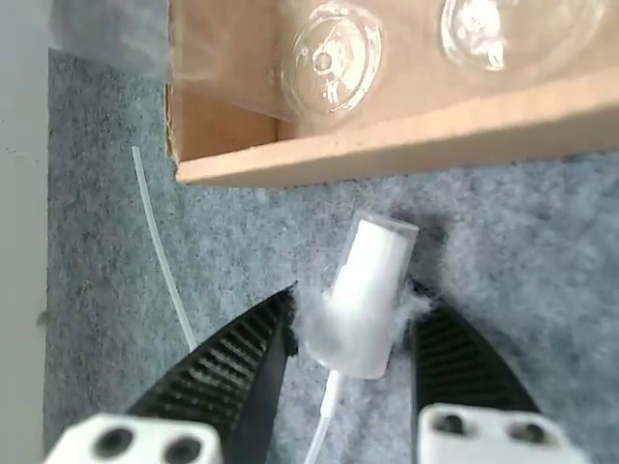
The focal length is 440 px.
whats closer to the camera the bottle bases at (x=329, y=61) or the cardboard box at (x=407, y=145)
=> cardboard box
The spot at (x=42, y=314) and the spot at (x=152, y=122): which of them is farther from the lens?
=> spot at (x=42, y=314)
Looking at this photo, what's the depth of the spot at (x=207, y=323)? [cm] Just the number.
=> 18.5
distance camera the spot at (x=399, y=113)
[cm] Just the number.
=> 13.0
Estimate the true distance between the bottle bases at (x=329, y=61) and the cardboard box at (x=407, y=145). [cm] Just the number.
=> 7.0
